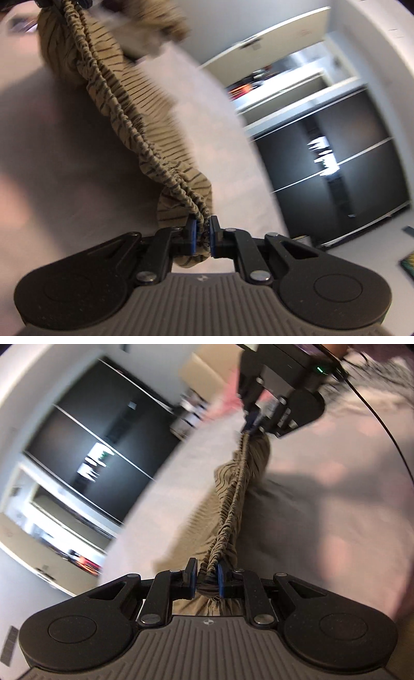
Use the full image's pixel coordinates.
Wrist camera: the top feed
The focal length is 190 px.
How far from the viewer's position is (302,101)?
2139mm

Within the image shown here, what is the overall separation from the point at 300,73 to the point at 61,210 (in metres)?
4.054

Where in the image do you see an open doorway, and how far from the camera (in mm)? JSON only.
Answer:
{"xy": [284, 75], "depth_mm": 3236}

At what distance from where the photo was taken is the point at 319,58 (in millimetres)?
2883

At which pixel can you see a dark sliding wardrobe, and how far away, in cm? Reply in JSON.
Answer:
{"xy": [349, 160], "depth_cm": 190.1}

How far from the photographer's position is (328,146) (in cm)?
204.6

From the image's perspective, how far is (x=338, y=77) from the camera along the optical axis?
104.30 inches

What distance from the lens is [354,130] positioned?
1.851m

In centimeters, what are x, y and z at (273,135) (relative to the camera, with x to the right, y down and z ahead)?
(90.0, -51.0, 240.4)

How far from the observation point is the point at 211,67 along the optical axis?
205.7 cm

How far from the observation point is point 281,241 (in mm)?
82

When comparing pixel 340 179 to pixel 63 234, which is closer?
pixel 63 234

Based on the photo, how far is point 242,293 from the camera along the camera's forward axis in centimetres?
4.8

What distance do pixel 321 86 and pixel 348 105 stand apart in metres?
1.844

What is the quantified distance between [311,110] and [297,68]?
165.2 centimetres

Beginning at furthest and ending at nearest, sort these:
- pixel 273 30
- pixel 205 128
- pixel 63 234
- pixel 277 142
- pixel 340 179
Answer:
pixel 277 142
pixel 340 179
pixel 273 30
pixel 205 128
pixel 63 234

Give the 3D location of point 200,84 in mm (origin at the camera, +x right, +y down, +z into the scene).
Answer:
(-28, -489, 978)

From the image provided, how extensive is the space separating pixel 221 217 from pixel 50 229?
1.586 ft

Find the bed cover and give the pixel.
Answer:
(52, 155)

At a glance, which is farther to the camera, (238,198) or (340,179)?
(340,179)
